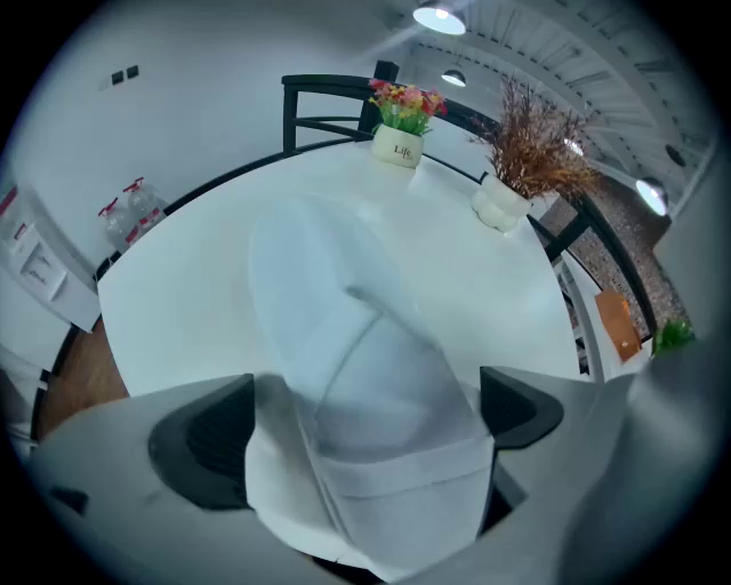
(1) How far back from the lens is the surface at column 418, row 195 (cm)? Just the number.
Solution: 29.5
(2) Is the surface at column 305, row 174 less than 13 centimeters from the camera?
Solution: No.
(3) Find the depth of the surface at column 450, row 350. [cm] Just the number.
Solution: 14.3
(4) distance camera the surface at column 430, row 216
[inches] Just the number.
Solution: 10.3
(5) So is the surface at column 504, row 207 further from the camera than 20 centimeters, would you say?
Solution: Yes.
